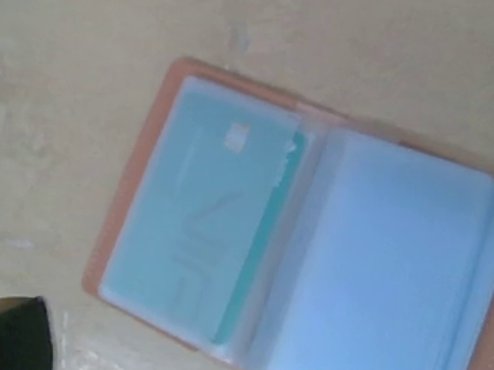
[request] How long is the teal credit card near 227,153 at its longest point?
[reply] 96mm
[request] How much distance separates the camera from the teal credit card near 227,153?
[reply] 235mm
